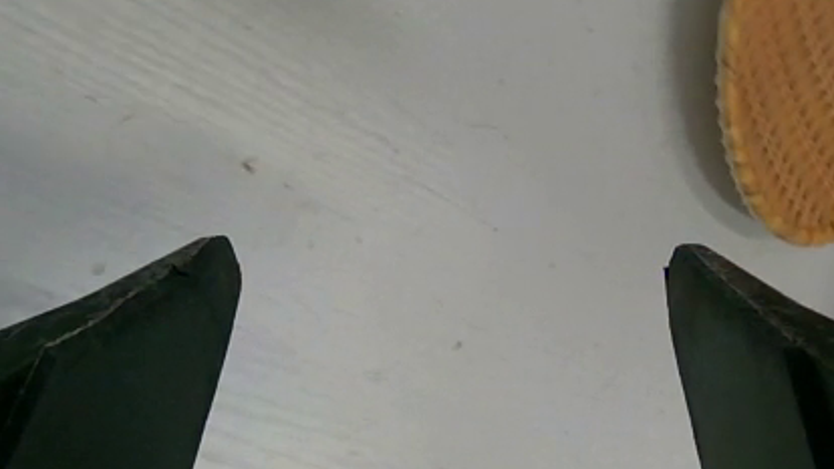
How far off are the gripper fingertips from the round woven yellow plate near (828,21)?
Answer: 27.5 centimetres
